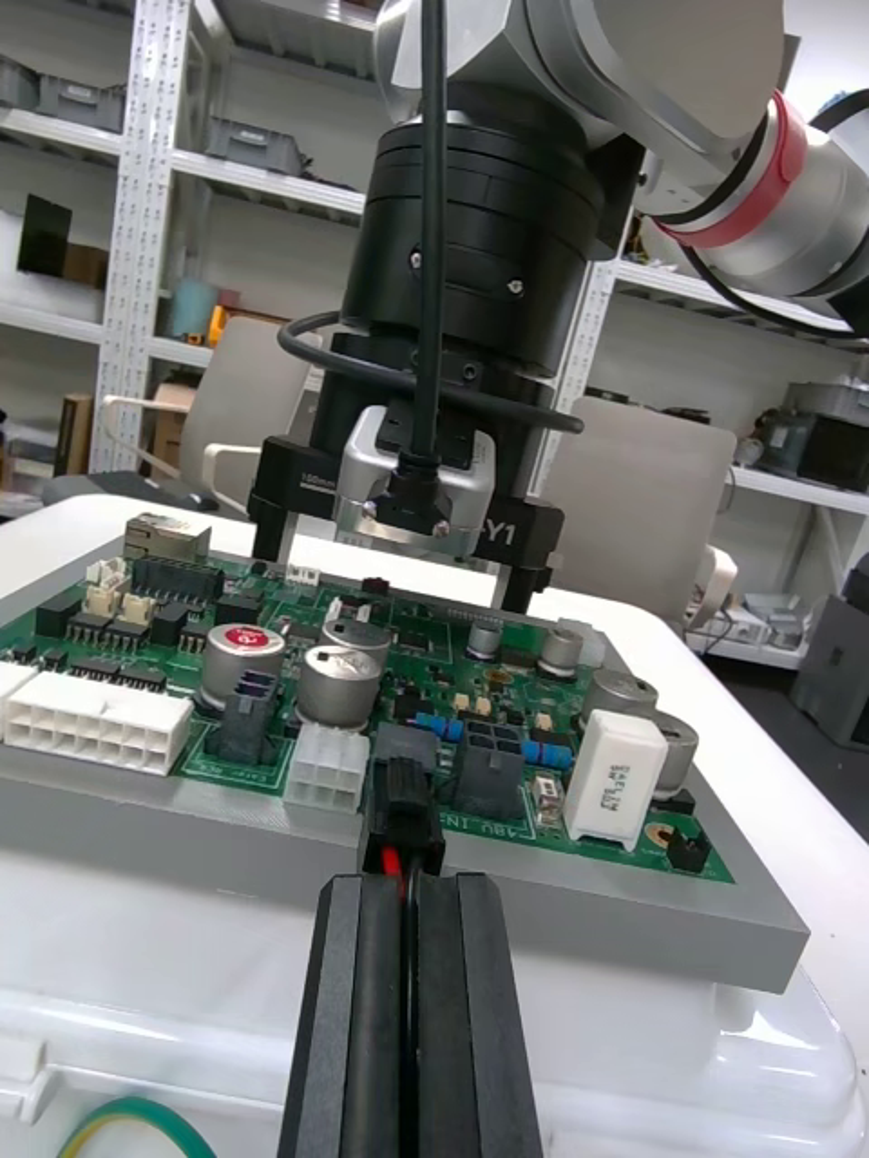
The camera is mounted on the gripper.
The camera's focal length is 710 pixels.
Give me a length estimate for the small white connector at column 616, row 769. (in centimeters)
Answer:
2.5
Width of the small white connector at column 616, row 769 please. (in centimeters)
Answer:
1.6
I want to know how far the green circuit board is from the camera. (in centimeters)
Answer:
22.4
